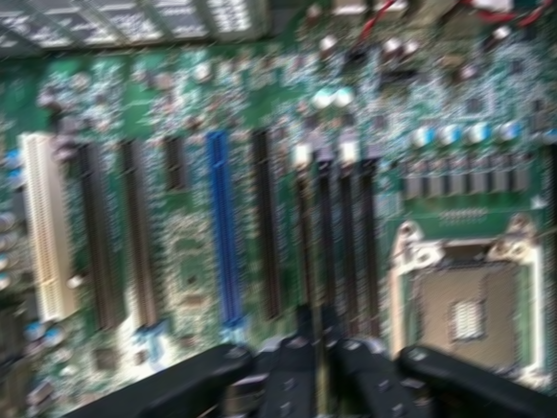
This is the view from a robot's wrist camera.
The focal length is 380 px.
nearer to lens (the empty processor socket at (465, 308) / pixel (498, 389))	Pixel (498, 389)
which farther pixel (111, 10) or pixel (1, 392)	Pixel (111, 10)
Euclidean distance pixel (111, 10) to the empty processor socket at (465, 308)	22.6cm
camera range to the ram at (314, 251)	18.5cm
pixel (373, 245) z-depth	18.1cm
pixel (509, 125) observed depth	17.2cm
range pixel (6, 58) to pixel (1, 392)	14.9cm
